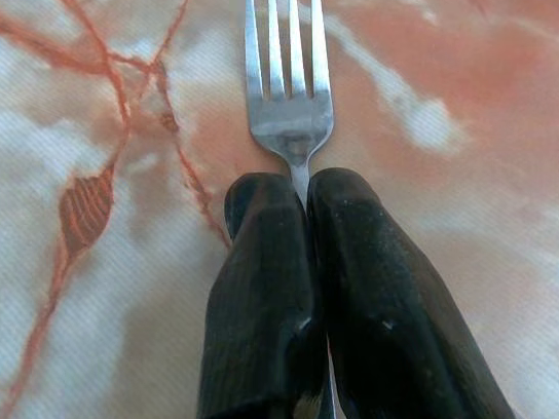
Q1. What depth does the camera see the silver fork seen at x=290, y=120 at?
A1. about 11.7 cm

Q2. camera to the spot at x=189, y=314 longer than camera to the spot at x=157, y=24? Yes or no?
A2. no

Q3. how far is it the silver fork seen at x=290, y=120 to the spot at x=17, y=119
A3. about 7.9 cm

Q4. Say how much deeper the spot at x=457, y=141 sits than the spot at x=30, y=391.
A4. about 2.5 cm

